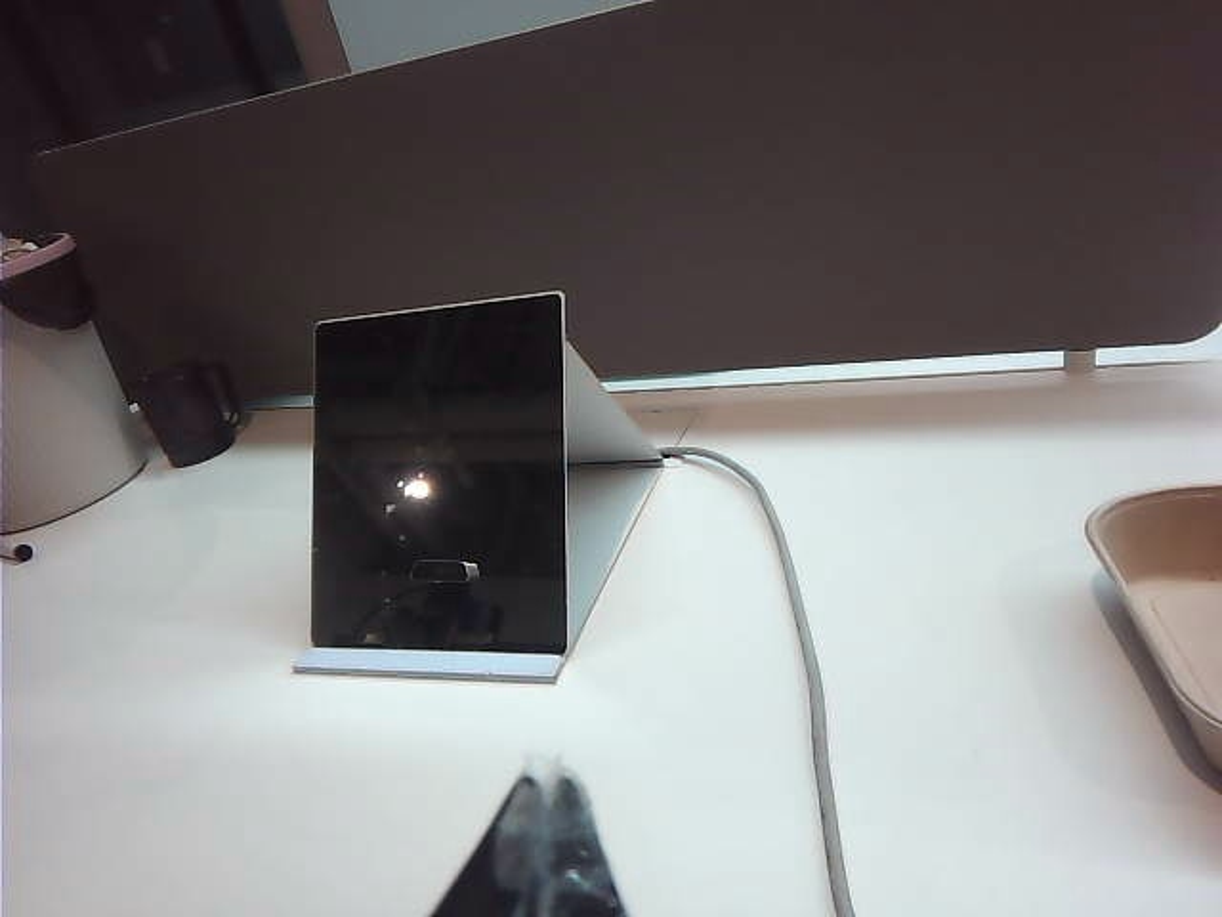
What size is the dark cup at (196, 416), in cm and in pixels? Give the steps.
Real size ≈ 10.5 cm
Edges: (172, 366), (215, 453)
Size in pixels = √((215 − 172)² + (453 − 366)²) = 97 px
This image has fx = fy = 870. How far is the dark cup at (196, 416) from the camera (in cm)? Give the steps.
Depth = focal length × real size / size in pixels = 870 × 10.5 / 97 = 94.2 cm
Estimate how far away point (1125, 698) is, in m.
0.421
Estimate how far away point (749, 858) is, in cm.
39.0
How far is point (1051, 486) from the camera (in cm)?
58.6
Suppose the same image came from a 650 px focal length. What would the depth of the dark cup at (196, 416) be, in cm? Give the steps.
Depth = focal length × real size / size in pixels = 650 × 10.5 / 97 = 70.4 cm
